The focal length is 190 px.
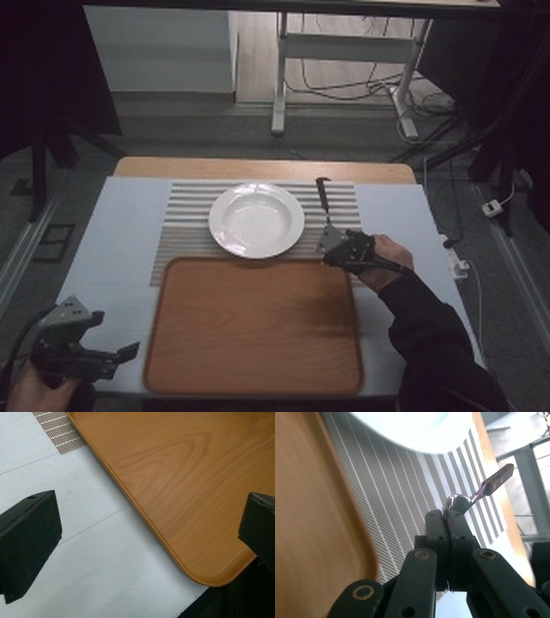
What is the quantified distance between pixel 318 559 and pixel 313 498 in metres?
0.041

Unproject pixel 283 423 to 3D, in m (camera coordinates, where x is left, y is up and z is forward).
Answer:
(0.086, 0.061, 0.130)

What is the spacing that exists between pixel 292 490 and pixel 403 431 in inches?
4.18

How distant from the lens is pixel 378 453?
17.4 centimetres

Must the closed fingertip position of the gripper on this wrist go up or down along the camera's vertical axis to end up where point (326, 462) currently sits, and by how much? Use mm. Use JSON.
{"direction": "up", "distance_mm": 45}

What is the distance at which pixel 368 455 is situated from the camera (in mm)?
167

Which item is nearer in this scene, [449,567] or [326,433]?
[449,567]

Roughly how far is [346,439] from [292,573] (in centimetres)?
10.7

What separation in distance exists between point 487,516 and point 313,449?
9.31 inches

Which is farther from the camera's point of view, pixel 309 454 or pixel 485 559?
pixel 309 454

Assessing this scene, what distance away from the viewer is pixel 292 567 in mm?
119

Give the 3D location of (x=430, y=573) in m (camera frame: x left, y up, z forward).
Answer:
(-0.006, -0.020, 0.062)

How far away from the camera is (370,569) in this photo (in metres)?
0.143

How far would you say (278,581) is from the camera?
0.115 meters

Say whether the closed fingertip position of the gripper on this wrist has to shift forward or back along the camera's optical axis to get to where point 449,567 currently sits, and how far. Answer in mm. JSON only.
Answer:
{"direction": "back", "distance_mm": 28}

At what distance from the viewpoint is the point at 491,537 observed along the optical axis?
27.3 centimetres

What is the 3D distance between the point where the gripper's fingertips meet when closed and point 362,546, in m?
0.066

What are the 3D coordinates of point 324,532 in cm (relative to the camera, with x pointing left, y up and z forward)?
(6.0, -1.2, 13.3)

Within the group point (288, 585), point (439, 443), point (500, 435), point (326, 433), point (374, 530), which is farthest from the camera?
point (500, 435)

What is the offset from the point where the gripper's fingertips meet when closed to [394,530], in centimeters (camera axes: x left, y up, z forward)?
(3.3, -0.7, 6.0)

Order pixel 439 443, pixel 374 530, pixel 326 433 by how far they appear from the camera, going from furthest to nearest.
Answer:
pixel 439 443
pixel 374 530
pixel 326 433

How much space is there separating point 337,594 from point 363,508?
6.6 centimetres

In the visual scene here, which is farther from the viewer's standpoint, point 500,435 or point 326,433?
point 500,435

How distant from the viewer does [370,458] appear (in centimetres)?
16.8

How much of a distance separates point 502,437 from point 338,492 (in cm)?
181.6

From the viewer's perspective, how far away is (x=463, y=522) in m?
0.097

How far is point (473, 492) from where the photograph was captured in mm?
264
